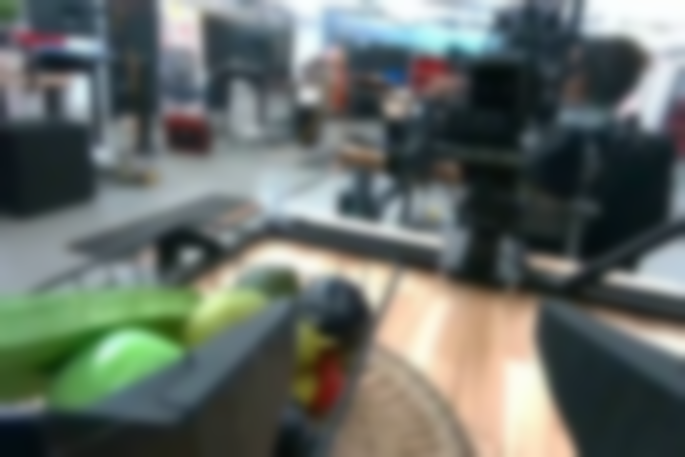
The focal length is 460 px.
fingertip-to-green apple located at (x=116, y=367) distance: 8.1 inches
